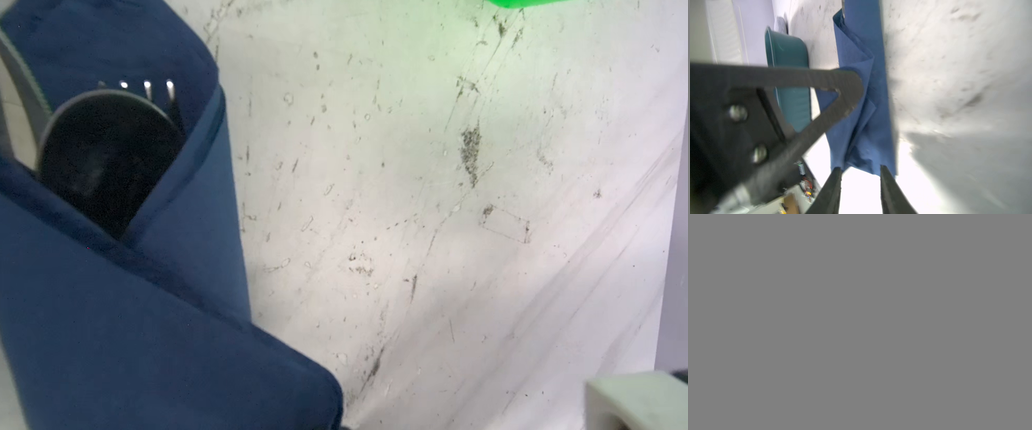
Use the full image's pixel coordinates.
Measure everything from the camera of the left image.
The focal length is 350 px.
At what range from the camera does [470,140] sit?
183 mm

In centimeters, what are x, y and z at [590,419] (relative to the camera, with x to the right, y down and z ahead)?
(6.8, 5.3, 9.4)

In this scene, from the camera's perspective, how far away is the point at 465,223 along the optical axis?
185 mm

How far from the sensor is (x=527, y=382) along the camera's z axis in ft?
0.764

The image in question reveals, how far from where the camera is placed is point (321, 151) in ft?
0.438

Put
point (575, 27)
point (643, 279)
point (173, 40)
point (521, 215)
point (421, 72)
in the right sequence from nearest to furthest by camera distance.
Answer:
point (173, 40), point (421, 72), point (521, 215), point (575, 27), point (643, 279)

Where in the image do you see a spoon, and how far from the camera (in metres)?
(103, 157), 0.088 metres

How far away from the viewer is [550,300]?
0.799ft

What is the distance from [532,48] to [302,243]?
0.570 ft

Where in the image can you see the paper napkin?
(146,346)

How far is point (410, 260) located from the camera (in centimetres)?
16.3

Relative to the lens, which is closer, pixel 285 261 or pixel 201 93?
pixel 201 93

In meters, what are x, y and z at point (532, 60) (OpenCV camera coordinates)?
(0.106, -0.081, 0.210)

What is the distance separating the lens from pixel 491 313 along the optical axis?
203mm

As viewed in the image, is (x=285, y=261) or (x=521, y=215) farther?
(x=521, y=215)

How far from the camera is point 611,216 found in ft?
0.957

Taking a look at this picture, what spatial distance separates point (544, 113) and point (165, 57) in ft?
0.688

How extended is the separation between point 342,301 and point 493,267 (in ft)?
0.345

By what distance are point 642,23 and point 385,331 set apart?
31.7cm
